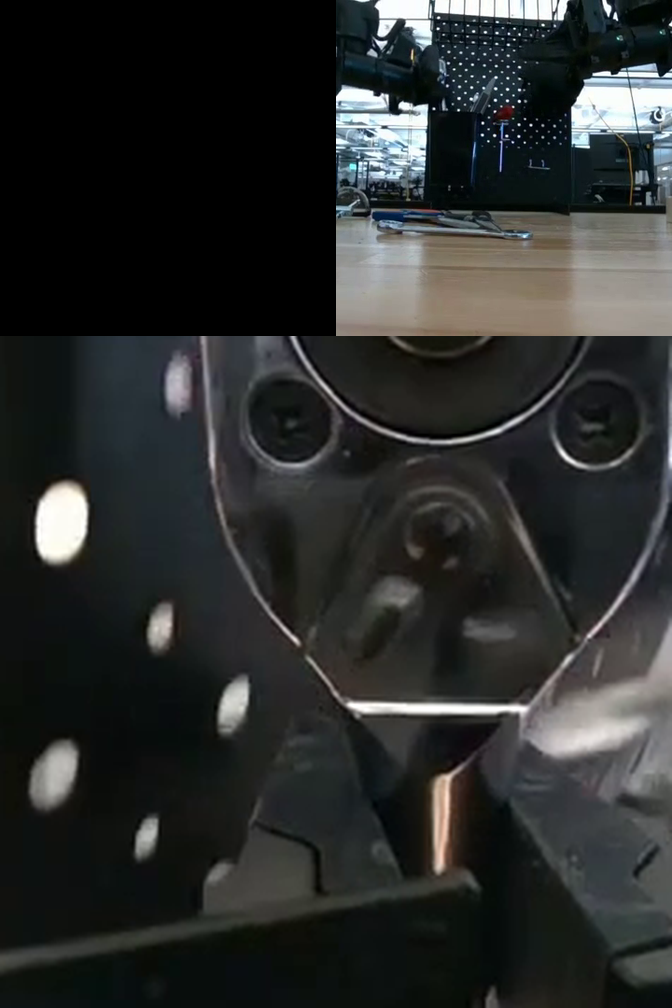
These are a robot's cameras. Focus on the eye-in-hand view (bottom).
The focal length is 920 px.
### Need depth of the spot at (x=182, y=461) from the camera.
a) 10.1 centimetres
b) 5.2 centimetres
a

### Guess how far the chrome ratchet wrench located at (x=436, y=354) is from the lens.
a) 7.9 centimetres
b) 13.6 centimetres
a

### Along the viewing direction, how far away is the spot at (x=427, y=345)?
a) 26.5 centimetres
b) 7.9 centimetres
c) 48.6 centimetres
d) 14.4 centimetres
b

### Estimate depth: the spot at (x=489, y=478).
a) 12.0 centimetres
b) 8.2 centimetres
b

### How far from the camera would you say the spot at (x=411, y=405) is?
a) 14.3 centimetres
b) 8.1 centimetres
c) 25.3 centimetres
b

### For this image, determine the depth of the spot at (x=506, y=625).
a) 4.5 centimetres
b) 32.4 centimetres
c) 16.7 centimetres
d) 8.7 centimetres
d

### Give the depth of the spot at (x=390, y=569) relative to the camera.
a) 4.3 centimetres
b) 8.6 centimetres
b

